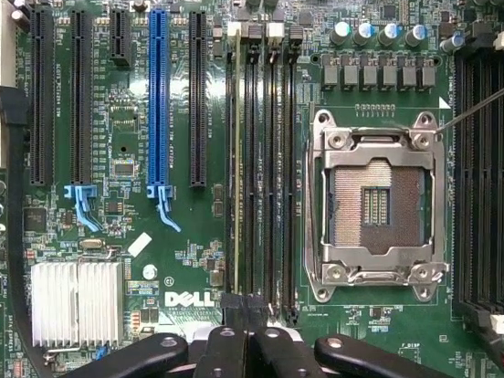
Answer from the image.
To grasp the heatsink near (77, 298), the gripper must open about 44 mm.
